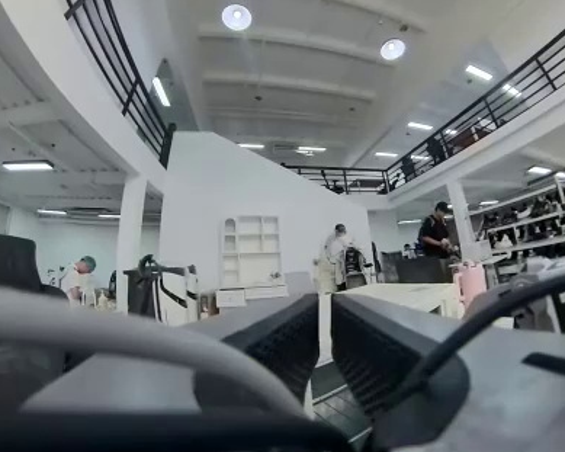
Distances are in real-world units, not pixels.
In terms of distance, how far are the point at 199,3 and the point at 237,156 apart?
351.1cm

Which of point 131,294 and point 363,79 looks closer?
point 131,294

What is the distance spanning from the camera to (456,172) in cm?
347.8

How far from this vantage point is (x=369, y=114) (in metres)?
6.45

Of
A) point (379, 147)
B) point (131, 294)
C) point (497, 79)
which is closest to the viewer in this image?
point (131, 294)

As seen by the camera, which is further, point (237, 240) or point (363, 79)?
point (363, 79)

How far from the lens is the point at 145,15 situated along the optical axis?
7.643 feet

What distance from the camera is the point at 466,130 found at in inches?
128.22

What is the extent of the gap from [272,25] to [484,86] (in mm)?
6185

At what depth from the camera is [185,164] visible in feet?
13.20

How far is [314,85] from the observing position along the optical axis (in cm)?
538.2

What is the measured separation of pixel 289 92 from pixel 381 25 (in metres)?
3.12

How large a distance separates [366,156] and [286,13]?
5.78m

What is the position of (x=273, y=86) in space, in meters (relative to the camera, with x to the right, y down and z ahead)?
(-0.358, -3.889, 5.423)

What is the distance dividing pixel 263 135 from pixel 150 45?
16.854 feet

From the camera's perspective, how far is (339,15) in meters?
3.37

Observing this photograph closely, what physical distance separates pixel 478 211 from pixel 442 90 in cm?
368.6

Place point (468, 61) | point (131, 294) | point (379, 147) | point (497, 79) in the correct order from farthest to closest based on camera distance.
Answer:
point (379, 147) → point (497, 79) → point (468, 61) → point (131, 294)

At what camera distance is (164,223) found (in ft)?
12.58

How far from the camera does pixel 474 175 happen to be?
11.512 ft

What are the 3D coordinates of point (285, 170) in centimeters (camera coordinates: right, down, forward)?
(4.2, -108.0, 423.5)

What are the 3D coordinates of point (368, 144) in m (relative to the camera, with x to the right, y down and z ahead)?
(3.051, -2.881, 7.072)

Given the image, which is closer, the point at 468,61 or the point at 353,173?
the point at 468,61
